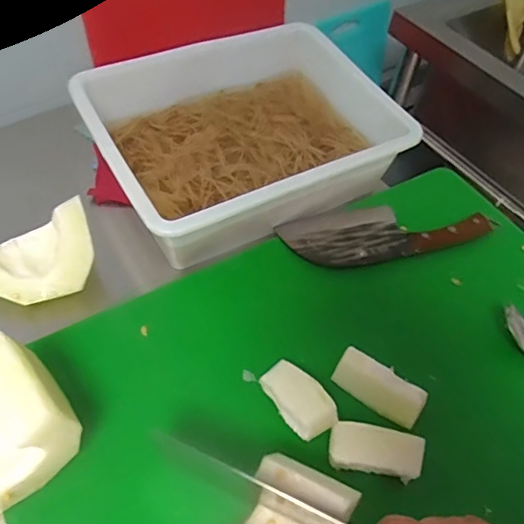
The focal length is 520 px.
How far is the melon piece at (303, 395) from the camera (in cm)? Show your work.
Endpoints: (273, 365), (325, 431)
True span ≈ 7.8 cm
Span in pixels = √((325 - 273)² + (431 - 365)²) = 84 px
Depth = focal length × true span / span in pixels = 520 × 7.8 / 84 = 48.3 cm
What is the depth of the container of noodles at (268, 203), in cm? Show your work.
Endpoints: (115, 179), (364, 74)
True span ≈ 34.6 cm
Span in pixels = √((364 - 115)² + (179 - 74)²) = 270 px
Depth = focal length × true span / span in pixels = 520 × 34.6 / 270 = 66.6 cm
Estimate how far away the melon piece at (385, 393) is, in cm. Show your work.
Endpoints: (338, 362), (420, 414)
True span ≈ 9.4 cm
Span in pixels = √((420 - 338)² + (414 - 362)²) = 97 px
Depth = focal length × true span / span in pixels = 520 × 9.4 / 97 = 50.4 cm
